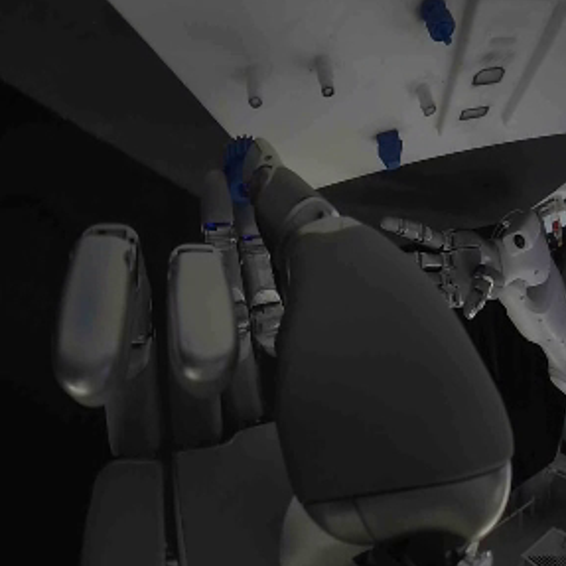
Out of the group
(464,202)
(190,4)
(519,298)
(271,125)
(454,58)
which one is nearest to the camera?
(190,4)

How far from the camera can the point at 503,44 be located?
96mm

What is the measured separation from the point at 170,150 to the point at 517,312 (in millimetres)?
491

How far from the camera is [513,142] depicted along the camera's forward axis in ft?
0.69

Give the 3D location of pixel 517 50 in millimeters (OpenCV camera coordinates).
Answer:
(147, -117, 98)

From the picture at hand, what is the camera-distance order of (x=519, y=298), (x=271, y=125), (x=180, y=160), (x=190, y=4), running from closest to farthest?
(x=190, y=4) < (x=271, y=125) < (x=180, y=160) < (x=519, y=298)

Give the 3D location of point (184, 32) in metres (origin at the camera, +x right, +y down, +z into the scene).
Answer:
(-0.051, -0.096, 0.101)

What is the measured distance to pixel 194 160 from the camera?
0.22 m

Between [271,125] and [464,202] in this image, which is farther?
[464,202]

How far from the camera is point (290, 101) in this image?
158 mm

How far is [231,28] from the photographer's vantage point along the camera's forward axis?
0.342 ft

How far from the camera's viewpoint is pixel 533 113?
151mm

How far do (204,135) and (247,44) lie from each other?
85 mm

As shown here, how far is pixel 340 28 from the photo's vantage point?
0.358ft

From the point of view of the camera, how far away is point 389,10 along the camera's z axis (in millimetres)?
98

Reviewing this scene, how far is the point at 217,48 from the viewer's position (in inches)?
4.46

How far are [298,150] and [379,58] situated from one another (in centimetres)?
9.7

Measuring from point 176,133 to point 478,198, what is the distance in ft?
1.48

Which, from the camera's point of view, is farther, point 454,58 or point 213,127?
point 213,127

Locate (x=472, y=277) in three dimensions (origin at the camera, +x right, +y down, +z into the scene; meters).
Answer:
(0.246, -0.003, 0.289)

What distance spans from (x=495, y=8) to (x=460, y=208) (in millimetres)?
386

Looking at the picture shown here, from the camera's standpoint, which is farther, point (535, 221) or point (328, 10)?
point (535, 221)

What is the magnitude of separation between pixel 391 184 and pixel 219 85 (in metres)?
0.24
